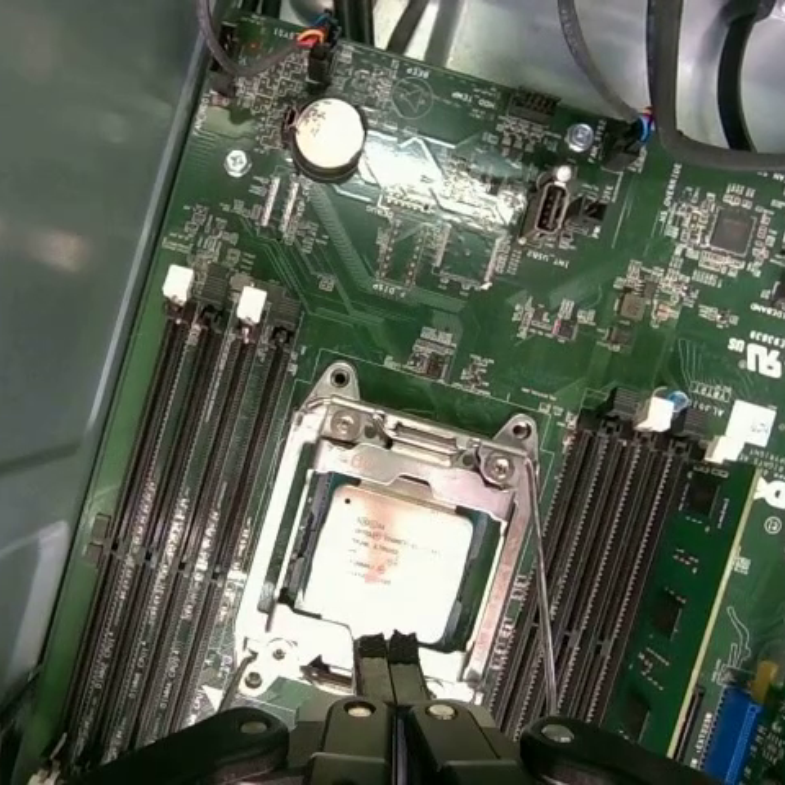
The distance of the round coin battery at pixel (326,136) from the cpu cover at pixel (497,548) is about 5.1 inches.
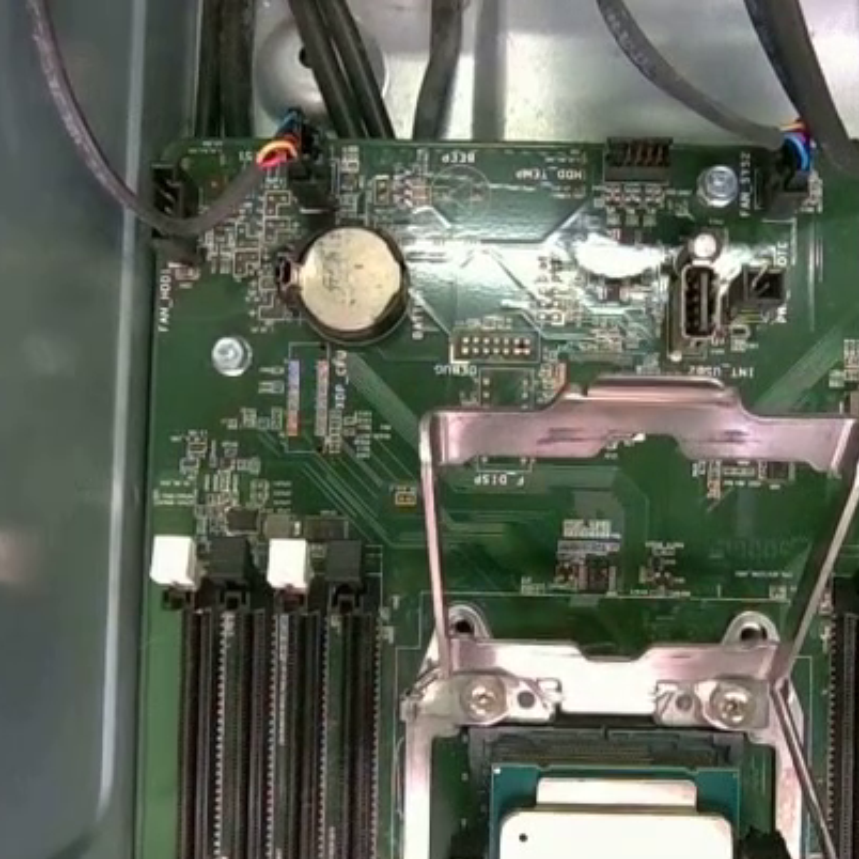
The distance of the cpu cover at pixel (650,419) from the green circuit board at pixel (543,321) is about 1.1 inches.
